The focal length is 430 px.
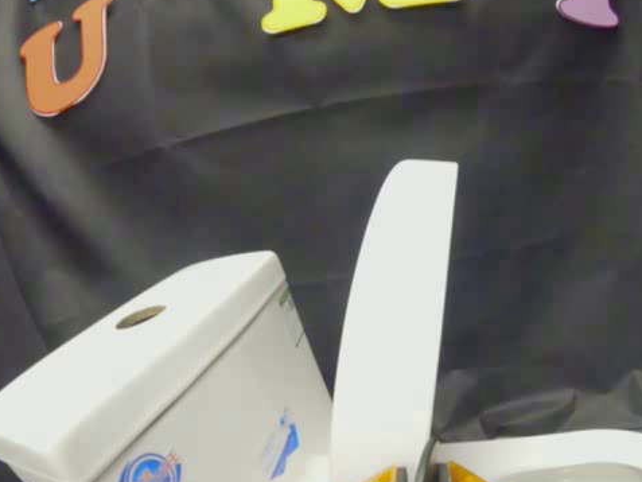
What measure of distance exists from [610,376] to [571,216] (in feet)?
1.672

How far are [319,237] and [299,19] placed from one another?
52.4cm

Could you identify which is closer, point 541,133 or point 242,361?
point 242,361

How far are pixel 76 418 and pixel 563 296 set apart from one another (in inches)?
37.44

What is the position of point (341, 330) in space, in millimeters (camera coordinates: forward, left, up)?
(987, -43, -236)

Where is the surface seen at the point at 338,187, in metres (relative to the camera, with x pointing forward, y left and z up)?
(0.862, -0.032, 0.122)

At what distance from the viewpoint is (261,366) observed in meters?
0.400

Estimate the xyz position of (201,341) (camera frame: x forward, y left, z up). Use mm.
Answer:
(314, 94, -83)

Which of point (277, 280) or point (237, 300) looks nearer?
point (237, 300)

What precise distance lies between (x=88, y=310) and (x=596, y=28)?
1391 millimetres

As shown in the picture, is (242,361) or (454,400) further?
(454,400)

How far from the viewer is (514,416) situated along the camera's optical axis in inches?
37.60

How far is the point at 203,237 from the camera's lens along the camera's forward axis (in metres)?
0.945

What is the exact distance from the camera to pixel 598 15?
2.013ft

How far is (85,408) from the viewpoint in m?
0.194

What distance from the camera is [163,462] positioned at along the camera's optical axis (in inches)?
9.14

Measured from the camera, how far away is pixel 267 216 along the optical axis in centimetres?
90.8

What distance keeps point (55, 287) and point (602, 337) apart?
141.3 centimetres

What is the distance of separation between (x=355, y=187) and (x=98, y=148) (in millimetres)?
619

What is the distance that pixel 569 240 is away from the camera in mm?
808

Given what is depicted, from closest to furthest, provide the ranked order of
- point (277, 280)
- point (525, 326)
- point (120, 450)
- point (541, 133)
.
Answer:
point (120, 450)
point (277, 280)
point (541, 133)
point (525, 326)

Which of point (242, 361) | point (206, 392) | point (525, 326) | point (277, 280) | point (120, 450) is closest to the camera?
point (120, 450)

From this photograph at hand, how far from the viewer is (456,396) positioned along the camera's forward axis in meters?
0.976
